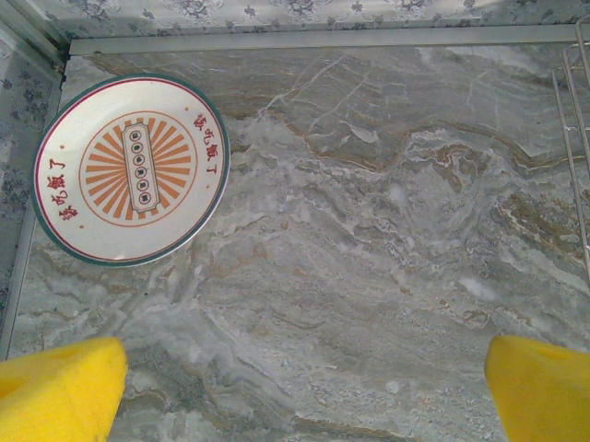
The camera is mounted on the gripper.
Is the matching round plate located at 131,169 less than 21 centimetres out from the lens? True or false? false
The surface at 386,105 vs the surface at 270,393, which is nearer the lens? The surface at 270,393, by the look of it.
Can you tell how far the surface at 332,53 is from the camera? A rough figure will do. It's about 39 centimetres away.
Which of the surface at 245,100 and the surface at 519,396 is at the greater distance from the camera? The surface at 245,100 is the farther one.
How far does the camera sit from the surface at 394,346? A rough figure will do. 31 centimetres, roughly.
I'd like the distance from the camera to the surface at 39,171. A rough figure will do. It's 35 centimetres away.
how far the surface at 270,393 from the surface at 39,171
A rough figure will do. About 31 centimetres.
